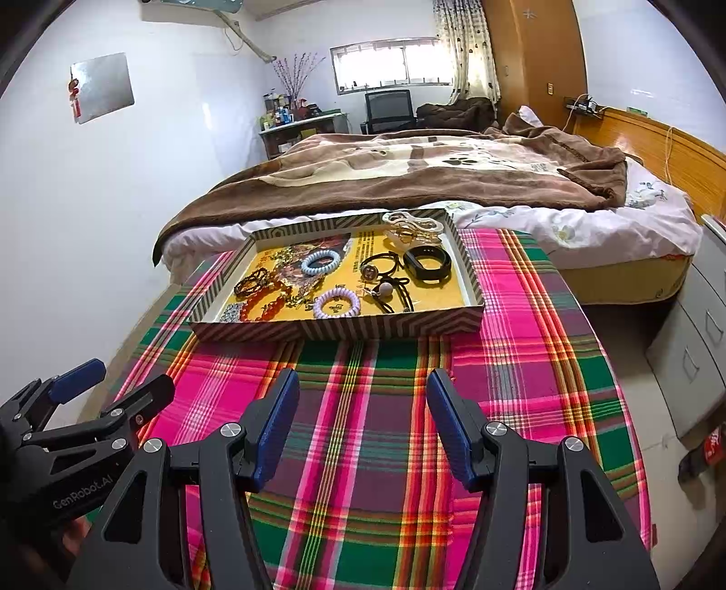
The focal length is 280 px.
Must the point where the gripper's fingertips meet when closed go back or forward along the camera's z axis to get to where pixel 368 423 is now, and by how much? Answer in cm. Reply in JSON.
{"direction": "forward", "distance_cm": 7.6}

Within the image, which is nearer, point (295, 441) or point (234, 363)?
point (295, 441)

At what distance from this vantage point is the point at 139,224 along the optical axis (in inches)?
43.55

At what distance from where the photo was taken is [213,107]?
58.06 inches

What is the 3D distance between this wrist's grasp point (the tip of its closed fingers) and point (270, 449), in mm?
61

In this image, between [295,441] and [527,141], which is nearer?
[295,441]

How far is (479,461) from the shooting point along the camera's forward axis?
2.62 inches

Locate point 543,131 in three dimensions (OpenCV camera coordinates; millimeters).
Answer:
(1140, -1076, 1209)

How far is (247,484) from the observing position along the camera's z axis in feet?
0.203

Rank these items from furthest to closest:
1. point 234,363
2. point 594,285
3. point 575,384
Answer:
point 594,285 > point 234,363 > point 575,384

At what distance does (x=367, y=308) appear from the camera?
0.993 ft

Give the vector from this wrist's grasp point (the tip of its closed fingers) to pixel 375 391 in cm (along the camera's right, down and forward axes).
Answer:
(1.1, 3.7, 9.8)

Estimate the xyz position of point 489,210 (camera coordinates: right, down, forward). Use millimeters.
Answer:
(292, -213, 560)

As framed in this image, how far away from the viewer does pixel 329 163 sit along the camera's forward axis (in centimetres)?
94.4

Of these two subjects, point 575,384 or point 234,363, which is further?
point 234,363

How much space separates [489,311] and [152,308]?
1.593 m

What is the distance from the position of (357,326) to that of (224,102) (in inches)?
92.63

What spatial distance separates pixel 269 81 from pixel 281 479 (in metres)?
3.154

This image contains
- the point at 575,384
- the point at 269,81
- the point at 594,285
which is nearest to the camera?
the point at 575,384

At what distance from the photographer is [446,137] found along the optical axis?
1.452 meters

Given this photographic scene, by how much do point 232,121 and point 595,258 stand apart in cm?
244.7

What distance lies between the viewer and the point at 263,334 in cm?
27.9

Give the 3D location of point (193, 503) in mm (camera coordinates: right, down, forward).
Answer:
(-139, 164, 155)

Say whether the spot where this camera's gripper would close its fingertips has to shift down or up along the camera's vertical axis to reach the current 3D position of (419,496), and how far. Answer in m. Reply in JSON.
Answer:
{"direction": "down", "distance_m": 0.093}

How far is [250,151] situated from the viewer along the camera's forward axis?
2.025m

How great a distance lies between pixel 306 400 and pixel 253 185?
83.2 cm

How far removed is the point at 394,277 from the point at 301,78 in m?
2.862
